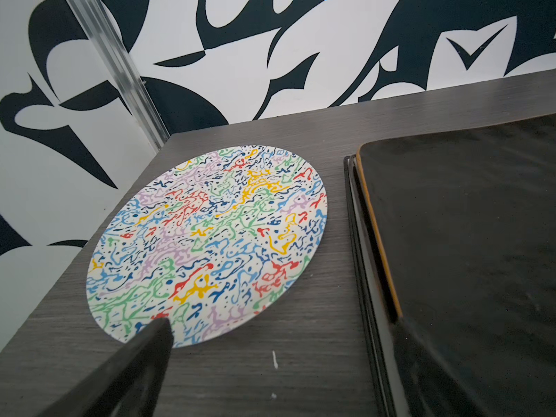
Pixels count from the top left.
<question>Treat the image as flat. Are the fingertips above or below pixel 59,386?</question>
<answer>Above</answer>
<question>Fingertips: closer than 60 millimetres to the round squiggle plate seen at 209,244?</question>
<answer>No</answer>
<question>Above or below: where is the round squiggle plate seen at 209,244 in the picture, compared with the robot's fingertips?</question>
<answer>Above</answer>
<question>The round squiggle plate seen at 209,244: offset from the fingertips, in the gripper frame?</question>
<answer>Left by 67 millimetres / down by 53 millimetres / forward by 128 millimetres</answer>
